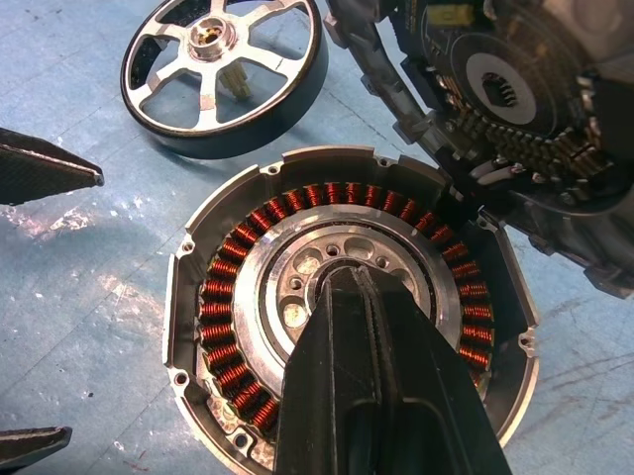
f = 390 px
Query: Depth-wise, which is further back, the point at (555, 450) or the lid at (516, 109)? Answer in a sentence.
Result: Checking the point at (555, 450) against the lid at (516, 109), the farther from the camera turns out to be the point at (555, 450).
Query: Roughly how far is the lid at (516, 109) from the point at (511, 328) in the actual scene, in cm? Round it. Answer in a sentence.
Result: The distance of the lid at (516, 109) from the point at (511, 328) is about 6 centimeters.
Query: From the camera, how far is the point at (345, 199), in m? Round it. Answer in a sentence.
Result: From the lens, the point at (345, 199) is about 0.12 meters away.
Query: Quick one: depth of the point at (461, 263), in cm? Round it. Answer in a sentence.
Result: The distance from the camera to the point at (461, 263) is 11 centimeters.
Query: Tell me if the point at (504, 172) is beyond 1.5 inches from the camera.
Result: yes
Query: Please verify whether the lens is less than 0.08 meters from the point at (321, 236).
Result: no
